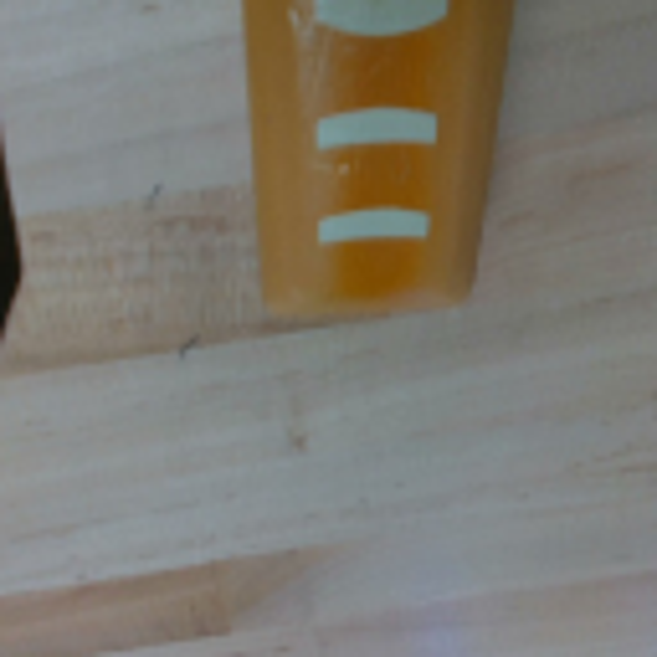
[request] the depth at the toast near x=382, y=156? Report lengths in mm. A rough figure will do. Leave out the unit.
[reply] 113
[request] Tell me how far into the scene the spot at pixel x=618, y=243 sits, measured from the camera. Report lengths in mm. A rough figure will do. Leave out the unit.
[reply] 157
[request] Is it the spot at pixel x=89, y=38 or the spot at pixel x=587, y=161 that's closer to the camera?
[reply] spot at pixel x=89, y=38
[request] i need the depth for the spot at pixel x=141, y=69
Report lengths in mm. A rough figure will do. Leave out the unit.
[reply] 128
